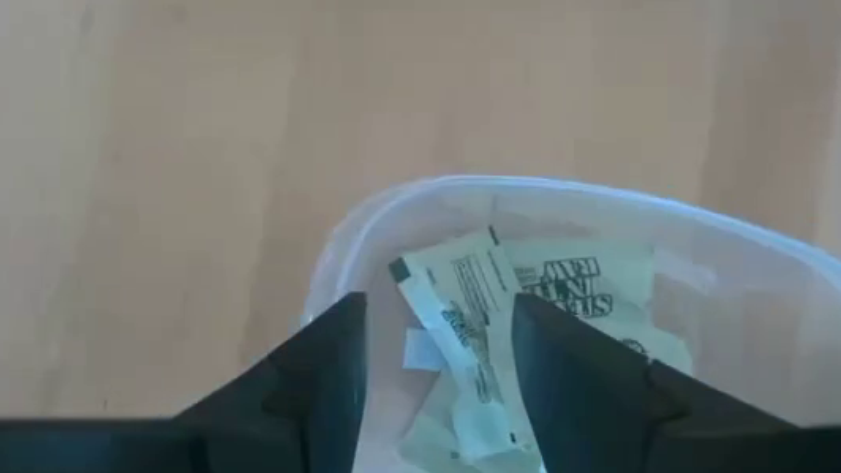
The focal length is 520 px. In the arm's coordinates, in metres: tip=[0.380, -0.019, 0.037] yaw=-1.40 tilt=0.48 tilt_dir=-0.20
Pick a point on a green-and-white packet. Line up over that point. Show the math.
Green-and-white packet: at (454, 277)
Spot straight below the gripper: (395, 318)
Offset right in the picture ≈ 0.015 m
Offset up in the picture ≈ 0.012 m
Picture right, in the arm's axes = (cos(yaw), sin(yaw)) = (cos(-1.40), sin(-1.40)) = (0.170, -0.985)
Picture up, in the arm's axes = (-sin(yaw), cos(yaw)) = (0.985, 0.170)
Move = offset right * picture right + offset up * picture up = 0.015 * (0.170, -0.985) + 0.012 * (0.985, 0.170) = (0.014, -0.013) m
Target = tip + move = (0.380, -0.019) + (0.014, -0.013) = (0.394, -0.032) m
Distance to move = sqrt(0.014^2 + (-0.013)^2) = 0.019 m
Lined up already (within 0.02 m)? 0.019 < 0.02, so yes
